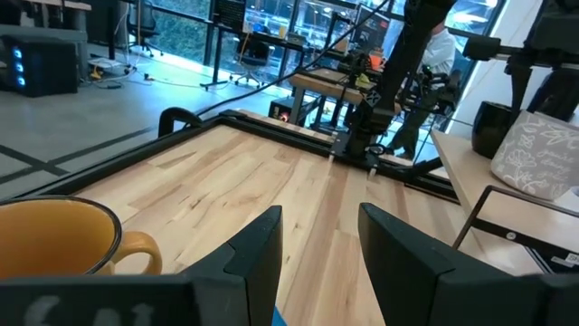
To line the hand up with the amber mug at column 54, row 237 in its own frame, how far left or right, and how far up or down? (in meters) left: 0.218; down: 0.090
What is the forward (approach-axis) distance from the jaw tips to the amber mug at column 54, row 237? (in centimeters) 11.9
